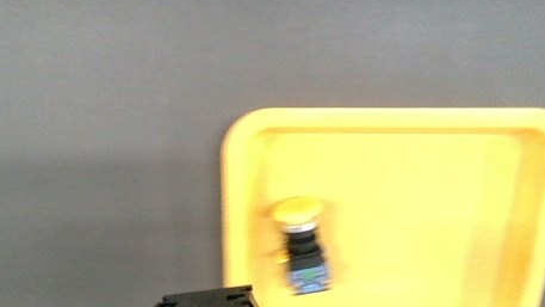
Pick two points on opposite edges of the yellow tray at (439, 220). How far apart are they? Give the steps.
Physical size ≈ 26.6 cm
Opposite edges: (224, 281), (544, 281)
Size in pixels = 544 − 224 = 320 px
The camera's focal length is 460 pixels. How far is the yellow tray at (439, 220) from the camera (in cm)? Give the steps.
Depth = focal length × physical size ÷ size in pixels = 460 × 26.6 ÷ 320 = 38.2 cm
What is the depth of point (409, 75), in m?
0.358
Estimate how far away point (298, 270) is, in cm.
38.5
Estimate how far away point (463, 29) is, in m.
0.345
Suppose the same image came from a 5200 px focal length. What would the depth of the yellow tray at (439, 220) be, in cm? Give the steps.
Depth = focal length × physical size ÷ size in pixels = 5200 × 26.6 ÷ 320 = 432.2 cm
